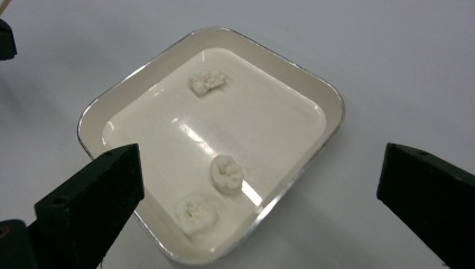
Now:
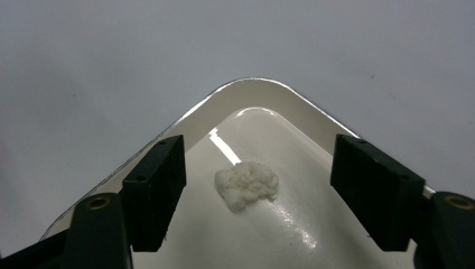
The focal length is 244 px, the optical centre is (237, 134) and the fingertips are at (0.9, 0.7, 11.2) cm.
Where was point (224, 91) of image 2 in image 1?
[195, 35]
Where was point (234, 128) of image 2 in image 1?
[201, 59]
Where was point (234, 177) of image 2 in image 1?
[199, 75]
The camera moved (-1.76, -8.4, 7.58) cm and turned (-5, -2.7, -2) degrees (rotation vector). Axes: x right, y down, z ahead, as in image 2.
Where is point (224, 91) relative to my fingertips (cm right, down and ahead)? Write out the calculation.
Same point in image 1: (195, 35)
Lens distortion: small
With the camera's turn undone = (195, 35) rotated by (5, 2.7, 2) degrees = (209, 9)
Parallax in y = 9 − 91 = -82 px
Pixels from centre = 9 − 134 = -125 px
Depth = (focal length × move down − pixels from centre × move ahead) / parallax = (244 × (-8.4) − (-125) × 7.58) / (-82) = (-2049.6 − (-947.5)) / (-82) = -1102.1 / (-82) = 13.4 cm
Right of the camera = (x − centre x) × depth / focal length = (224 − 237) × 13.4 / 244 = -0.7 cm
Down from the camera = (y − centre y) × depth / focal length = (91 − 134) × 13.4 / 244 = -2.4 cm
Offset = (right, down, depth) − fingertips = (-0.7, -2.4, 13.4) − (0.9, 0.7, 11.2) = (-1.6, -3.1, 2.2) cm
Between the fingers? no
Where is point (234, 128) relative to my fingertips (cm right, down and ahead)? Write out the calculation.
Same point in image 1: (201, 59)
Lens distortion: small
With the camera's turn undone = (201, 59) rotated by (5, 2.7, 2) degrees = (215, 34)
Parallax in y = 34 − 128 = -94 px
Pixels from centre = 34 − 134 = -100 px
Depth = (focal length × move down − pixels from centre × move ahead) / parallax = (244 × (-8.4) − (-100) × 7.58) / (-94) = (-2049.6 − (-758)) / (-94) = -1291.6 / (-94) = 13.7 cm
Right of the camera = (x − centre x) × depth / focal length = (234 − 237) × 13.7 / 244 = -0.2 cm
Down from the camera = (y − centre y) × depth / focal length = (128 − 134) × 13.7 / 244 = -0.3 cm
Offset = (right, down, depth) − fingertips = (-0.2, -0.3, 13.7) − (0.9, 0.7, 11.2) = (-1.1, -1.0, 2.5) cm
Between the fingers? no
